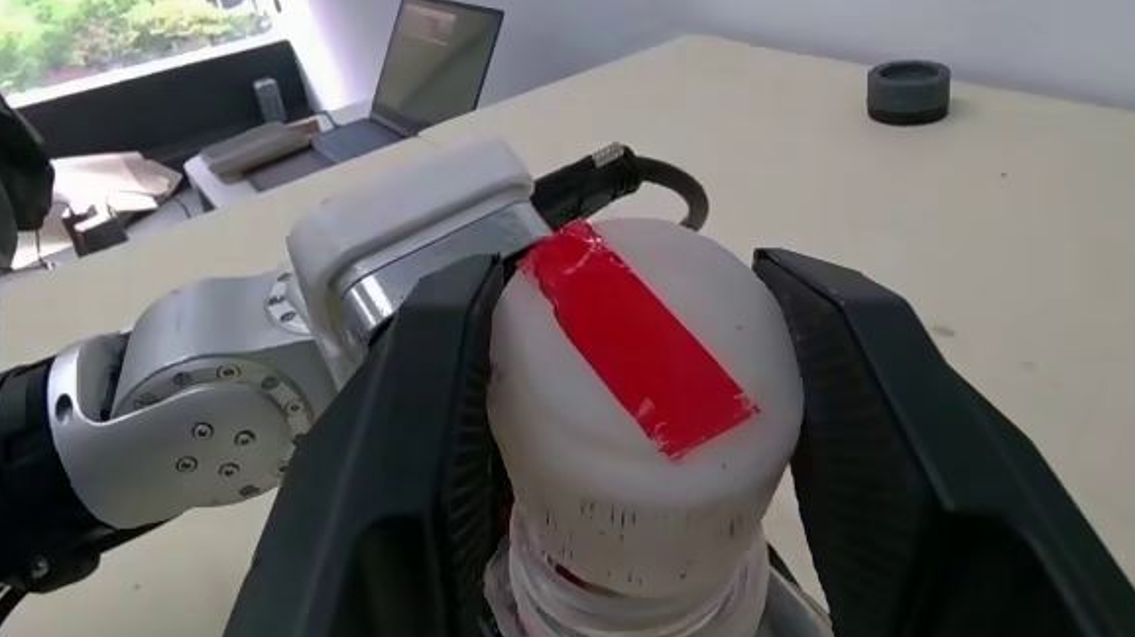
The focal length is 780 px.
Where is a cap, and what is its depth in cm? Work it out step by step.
Position in the image: (638, 360)
Endpoints: (645, 219), (645, 596)
Size in the image = 596 - 219 = 377 px
True size ~ 4.2 cm
Depth = focal length * true size / size in the image = 780 * 4.2 / 377 = 8.7 cm
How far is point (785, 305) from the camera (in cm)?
8.7
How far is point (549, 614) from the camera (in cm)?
9.6
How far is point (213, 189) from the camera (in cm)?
119.0
